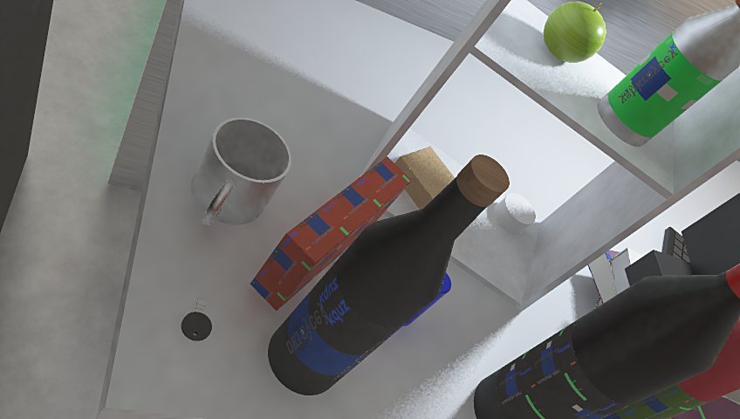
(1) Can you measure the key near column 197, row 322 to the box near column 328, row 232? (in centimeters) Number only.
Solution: 14.4
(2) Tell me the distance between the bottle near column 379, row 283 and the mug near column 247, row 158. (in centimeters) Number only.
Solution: 29.7
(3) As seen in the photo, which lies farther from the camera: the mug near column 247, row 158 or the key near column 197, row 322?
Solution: mug
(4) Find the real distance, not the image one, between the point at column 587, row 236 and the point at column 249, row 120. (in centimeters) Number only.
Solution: 40.8
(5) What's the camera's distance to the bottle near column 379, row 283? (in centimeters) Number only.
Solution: 46.6
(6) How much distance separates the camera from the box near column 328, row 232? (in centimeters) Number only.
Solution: 59.9
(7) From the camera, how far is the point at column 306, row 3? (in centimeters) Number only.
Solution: 96.4
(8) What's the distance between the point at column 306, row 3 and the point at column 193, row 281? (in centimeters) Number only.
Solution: 52.0
